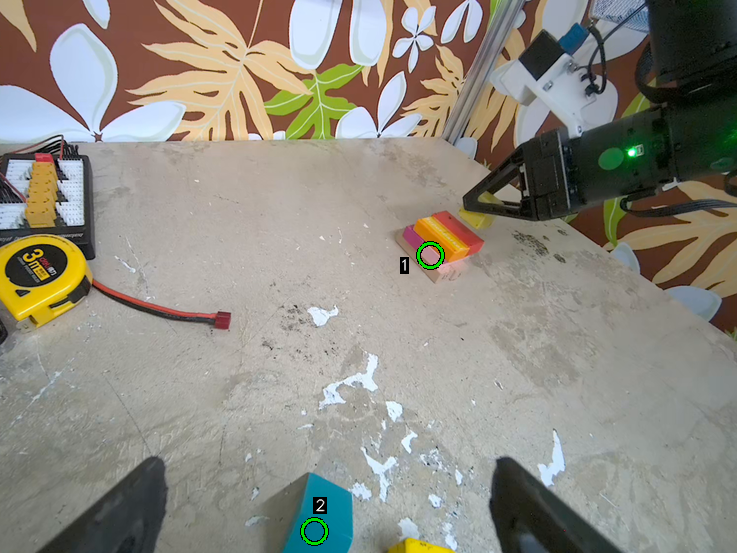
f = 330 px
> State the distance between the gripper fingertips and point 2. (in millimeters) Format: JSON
{"estimate_mm": 97}
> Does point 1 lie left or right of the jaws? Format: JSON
{"estimate": "right"}
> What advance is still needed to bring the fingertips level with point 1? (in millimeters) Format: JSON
{"estimate_mm": 284}
